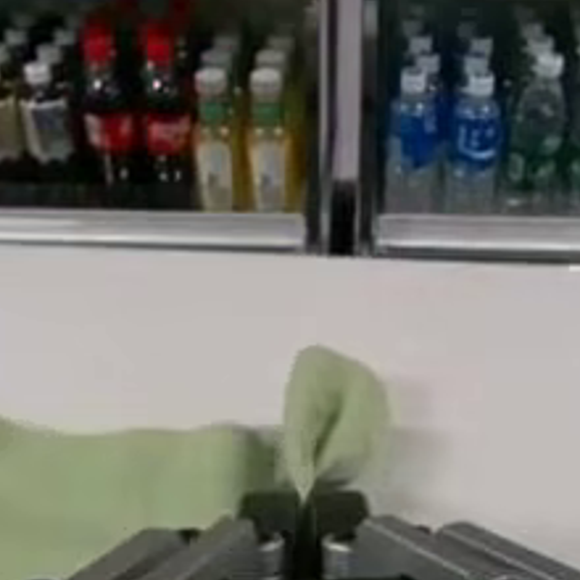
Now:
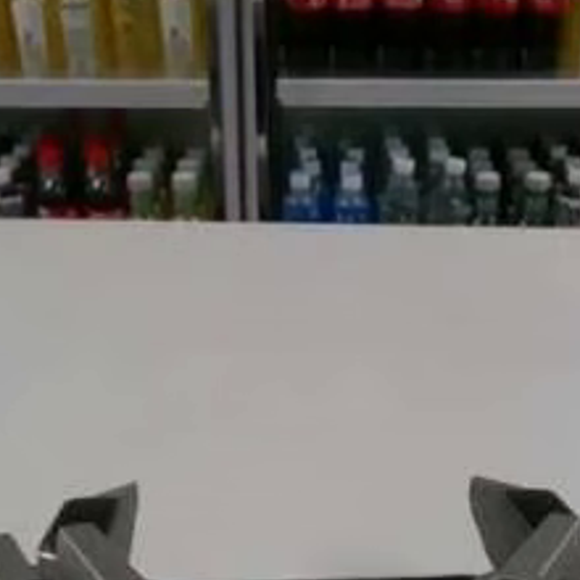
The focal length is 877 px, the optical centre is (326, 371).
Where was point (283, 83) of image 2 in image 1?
out of view
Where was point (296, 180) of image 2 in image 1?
[408, 81]
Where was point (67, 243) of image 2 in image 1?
[99, 317]
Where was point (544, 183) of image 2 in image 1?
out of view
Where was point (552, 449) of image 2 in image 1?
out of view
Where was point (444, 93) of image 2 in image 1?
out of view
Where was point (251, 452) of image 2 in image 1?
out of view
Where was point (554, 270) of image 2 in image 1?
out of view
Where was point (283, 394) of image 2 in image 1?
out of view
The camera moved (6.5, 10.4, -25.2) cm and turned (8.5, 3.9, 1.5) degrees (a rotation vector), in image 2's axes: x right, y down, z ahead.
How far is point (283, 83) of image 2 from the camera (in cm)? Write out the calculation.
Match in image 1: out of view, so can't triangulate
Depth by eye ≈ 123.8 cm
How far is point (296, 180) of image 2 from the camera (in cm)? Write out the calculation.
Match in image 1: (408, 81)
Lens distortion: small
With the camera's turn undone = (408, 81) rotated by (-8.5, -3.9, -1.5) degrees = (340, 219)
Disparity in x = 340 - 296 = 44 px
Pixels from centre = 340 - 326 = 14 px
Depth = (focal length × move right - pixels from centre × move ahead) / disparity = (877 × 6.5 - 14 × (-25.2)) / 44 = (5700.5 - (-352.8)) / 44 = 6053.3 / 44 = 137.6 cm
